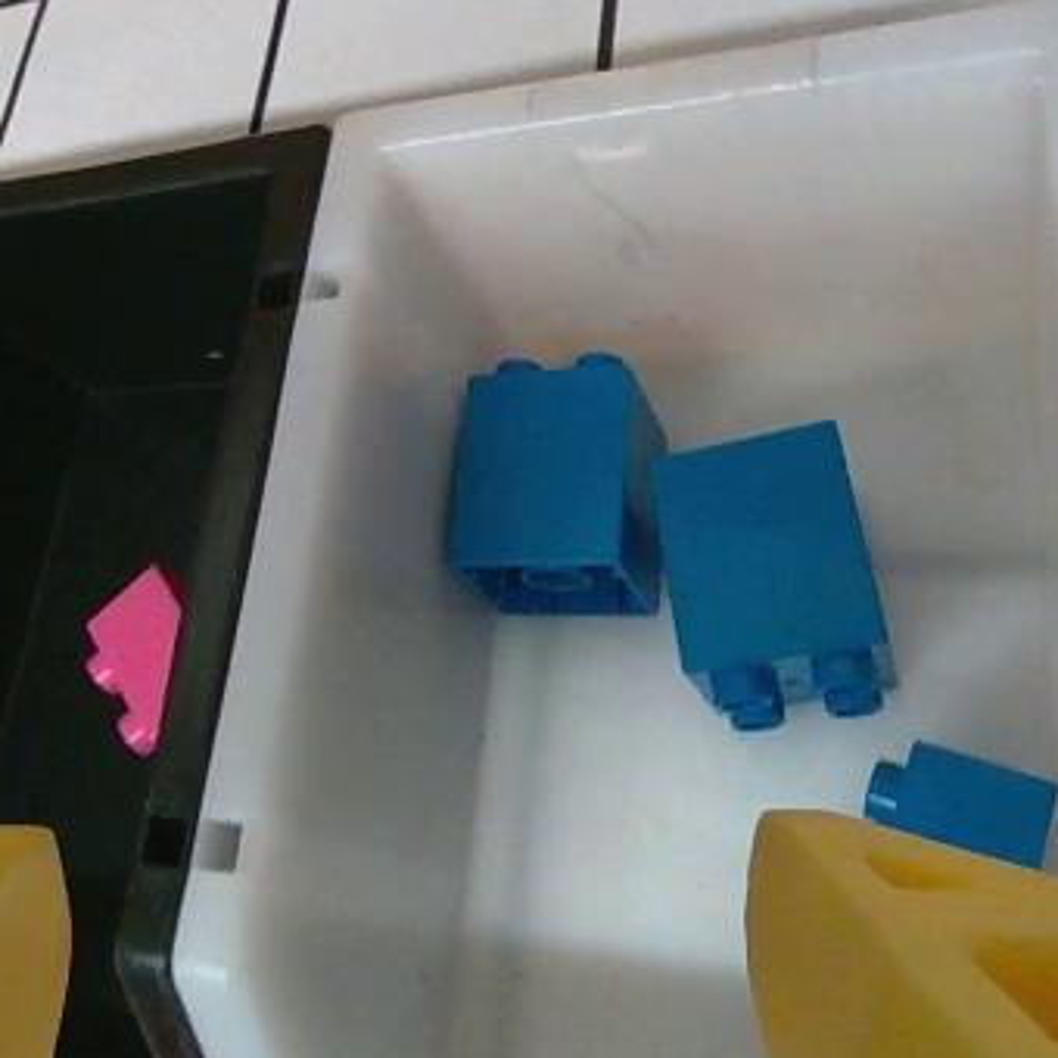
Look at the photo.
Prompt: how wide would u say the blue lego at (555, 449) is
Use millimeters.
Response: I'd say 35 millimeters.

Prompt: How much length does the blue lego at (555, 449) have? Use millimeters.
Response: around 49 millimeters

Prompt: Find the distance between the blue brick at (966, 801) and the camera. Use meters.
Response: About 0.172 meters.

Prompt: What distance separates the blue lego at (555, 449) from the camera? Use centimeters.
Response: Approximately 22.2 centimeters.

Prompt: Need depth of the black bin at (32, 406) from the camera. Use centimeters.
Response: Close to 30.1 centimeters.

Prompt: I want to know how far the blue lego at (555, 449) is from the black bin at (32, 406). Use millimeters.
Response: Around 141 millimeters.

